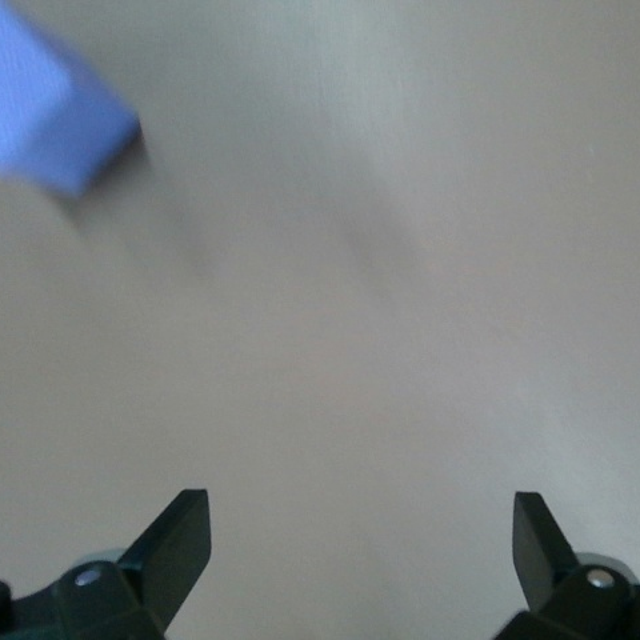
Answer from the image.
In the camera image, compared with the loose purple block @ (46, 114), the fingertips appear lower.
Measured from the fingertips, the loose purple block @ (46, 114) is 250 mm away.
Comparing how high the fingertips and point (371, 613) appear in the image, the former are higher.
